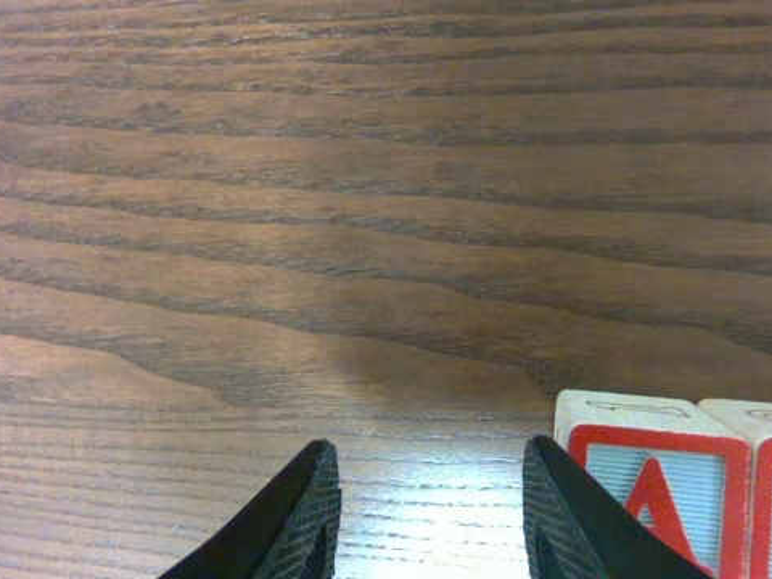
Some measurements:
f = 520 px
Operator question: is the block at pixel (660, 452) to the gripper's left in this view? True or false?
False
